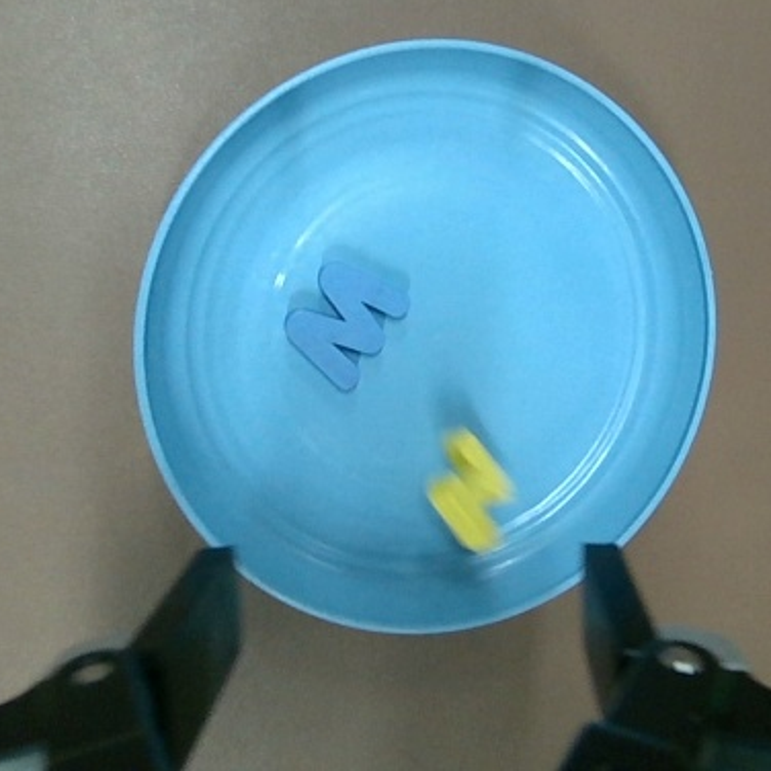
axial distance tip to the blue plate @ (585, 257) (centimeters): 14
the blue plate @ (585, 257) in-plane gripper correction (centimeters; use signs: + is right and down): [6, -5]
